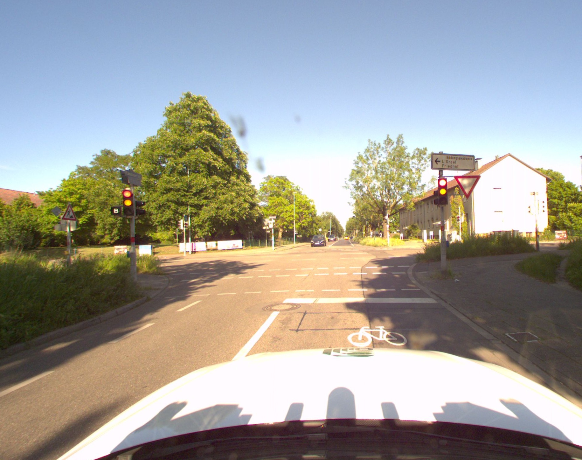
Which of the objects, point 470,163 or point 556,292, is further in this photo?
point 470,163

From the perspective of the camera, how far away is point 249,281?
35.4 ft

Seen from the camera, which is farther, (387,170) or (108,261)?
(387,170)

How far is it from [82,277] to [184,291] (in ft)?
8.39

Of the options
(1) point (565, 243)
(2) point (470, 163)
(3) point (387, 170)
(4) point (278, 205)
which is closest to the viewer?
(1) point (565, 243)

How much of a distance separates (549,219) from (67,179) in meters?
59.6

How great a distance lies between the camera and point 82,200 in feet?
120

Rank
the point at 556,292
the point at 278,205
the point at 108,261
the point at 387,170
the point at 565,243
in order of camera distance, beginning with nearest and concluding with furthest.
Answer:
1. the point at 556,292
2. the point at 565,243
3. the point at 108,261
4. the point at 387,170
5. the point at 278,205

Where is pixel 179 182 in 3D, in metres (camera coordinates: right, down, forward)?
(-10.34, -4.52, 31.84)

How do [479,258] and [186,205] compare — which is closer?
[479,258]

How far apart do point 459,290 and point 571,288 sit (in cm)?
243

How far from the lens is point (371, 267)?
1288 cm

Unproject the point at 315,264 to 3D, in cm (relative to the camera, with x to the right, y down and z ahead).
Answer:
(129, 166, 1487)

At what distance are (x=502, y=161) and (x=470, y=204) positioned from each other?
20.2 ft

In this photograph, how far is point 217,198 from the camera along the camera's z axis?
32352 mm

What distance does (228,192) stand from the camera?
3312 cm

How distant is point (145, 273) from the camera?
14.7 metres

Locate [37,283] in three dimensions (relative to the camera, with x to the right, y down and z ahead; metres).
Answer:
(-4.57, 0.98, 6.61)

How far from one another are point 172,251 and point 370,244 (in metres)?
20.9

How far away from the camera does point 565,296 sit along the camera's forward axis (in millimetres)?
5402

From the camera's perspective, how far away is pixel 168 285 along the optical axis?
11508 millimetres

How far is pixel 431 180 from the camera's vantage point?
34.5 meters

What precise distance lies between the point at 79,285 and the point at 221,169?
95.6ft
